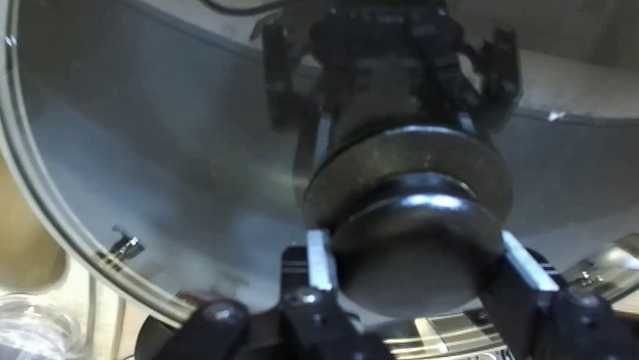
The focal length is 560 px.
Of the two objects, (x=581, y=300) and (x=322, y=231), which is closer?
(x=581, y=300)

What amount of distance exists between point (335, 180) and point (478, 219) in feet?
0.130

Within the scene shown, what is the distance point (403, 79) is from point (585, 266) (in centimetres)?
10.5

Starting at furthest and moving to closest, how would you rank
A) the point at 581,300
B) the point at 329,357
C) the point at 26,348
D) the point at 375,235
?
the point at 26,348
the point at 375,235
the point at 581,300
the point at 329,357

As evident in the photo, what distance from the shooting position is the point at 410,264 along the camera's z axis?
14.9cm

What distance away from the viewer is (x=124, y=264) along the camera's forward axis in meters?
0.202

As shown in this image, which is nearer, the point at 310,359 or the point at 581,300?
the point at 310,359

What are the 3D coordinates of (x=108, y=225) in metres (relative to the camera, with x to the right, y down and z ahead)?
(-0.075, 0.016, 0.196)

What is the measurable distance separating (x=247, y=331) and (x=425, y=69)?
0.099 meters

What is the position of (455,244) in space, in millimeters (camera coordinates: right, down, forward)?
(36, 17, 147)

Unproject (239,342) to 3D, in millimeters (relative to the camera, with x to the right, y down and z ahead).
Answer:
(-16, 32, 109)

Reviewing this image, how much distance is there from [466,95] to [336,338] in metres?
0.101

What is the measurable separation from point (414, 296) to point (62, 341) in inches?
14.01

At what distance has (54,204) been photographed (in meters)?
0.188

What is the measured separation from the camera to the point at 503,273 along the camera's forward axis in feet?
0.502

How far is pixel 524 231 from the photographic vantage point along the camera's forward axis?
0.203m

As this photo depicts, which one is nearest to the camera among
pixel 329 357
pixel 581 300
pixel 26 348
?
pixel 329 357

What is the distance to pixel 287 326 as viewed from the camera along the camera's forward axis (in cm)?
12.0

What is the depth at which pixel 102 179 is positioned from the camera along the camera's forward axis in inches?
7.52

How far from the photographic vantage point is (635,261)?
0.211 m

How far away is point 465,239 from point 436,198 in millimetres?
14

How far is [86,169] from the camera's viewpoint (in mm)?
187

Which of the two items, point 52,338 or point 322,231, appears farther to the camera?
point 52,338
